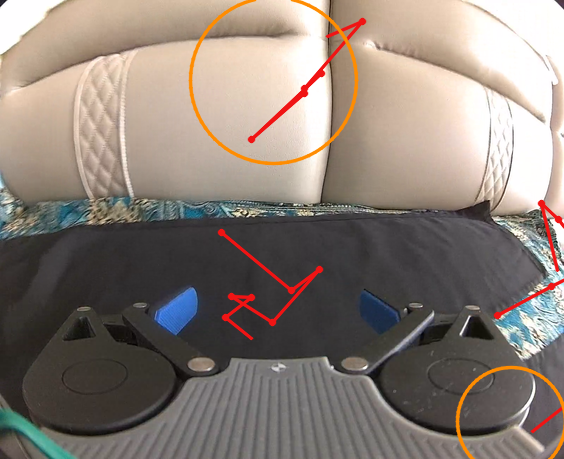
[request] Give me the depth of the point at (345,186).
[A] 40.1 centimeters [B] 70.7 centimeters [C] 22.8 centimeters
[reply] [A]
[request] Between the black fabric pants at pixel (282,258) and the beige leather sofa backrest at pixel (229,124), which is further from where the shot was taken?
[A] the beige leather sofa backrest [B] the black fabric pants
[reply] [A]
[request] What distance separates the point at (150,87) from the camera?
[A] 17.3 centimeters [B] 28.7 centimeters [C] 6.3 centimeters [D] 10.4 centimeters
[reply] [B]
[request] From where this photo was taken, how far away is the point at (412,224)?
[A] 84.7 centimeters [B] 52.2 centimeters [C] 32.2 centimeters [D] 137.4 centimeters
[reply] [C]
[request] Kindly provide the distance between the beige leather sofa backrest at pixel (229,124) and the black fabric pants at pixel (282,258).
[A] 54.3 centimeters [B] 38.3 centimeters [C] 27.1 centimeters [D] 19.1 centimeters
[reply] [D]
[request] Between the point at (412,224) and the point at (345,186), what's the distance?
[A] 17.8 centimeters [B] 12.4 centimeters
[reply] [B]
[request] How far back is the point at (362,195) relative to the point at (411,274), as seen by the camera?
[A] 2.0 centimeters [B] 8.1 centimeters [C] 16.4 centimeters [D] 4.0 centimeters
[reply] [C]
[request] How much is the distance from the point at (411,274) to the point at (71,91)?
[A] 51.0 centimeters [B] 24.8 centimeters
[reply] [A]
